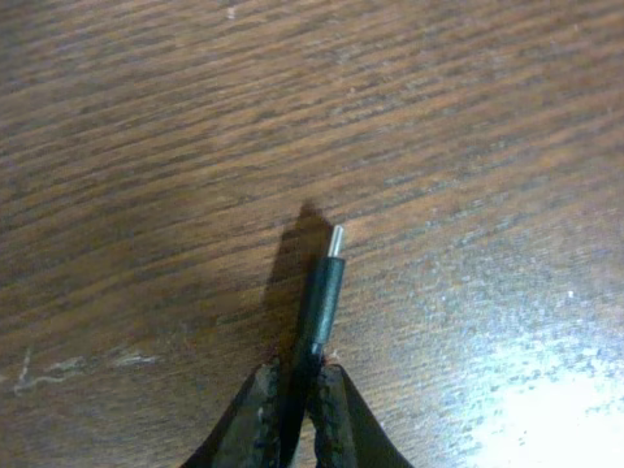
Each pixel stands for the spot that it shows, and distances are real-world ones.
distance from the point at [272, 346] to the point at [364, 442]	4.4 cm.
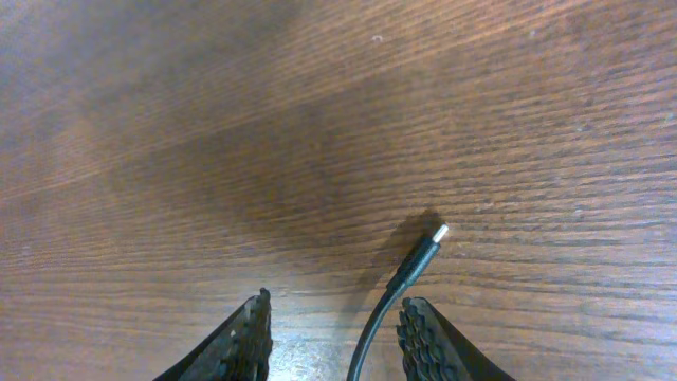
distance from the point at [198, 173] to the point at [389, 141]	10.3 cm.
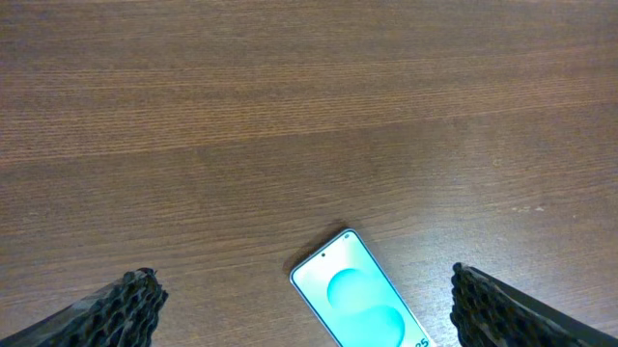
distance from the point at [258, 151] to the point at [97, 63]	14.0 cm.
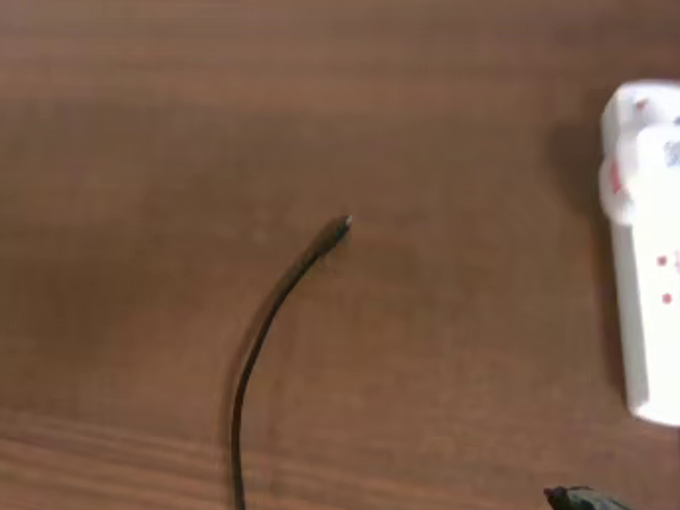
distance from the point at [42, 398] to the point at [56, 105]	22.5 cm.
